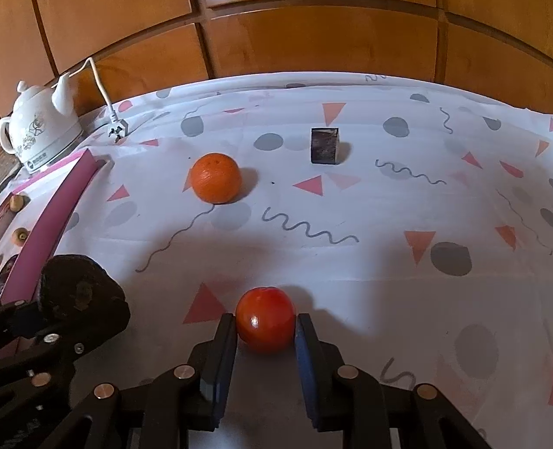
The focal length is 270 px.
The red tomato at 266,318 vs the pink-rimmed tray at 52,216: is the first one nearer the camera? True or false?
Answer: true
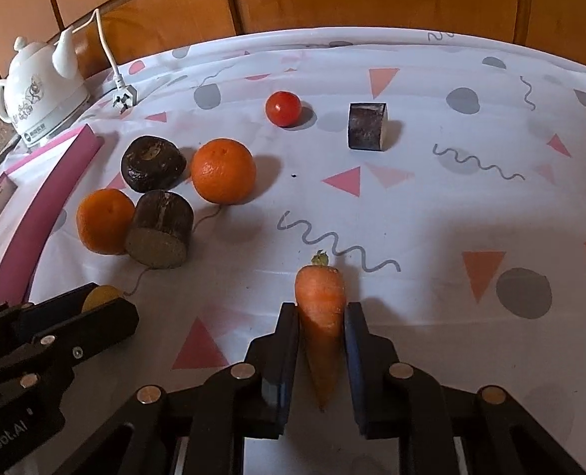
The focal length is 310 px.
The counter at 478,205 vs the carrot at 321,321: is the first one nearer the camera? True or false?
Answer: false
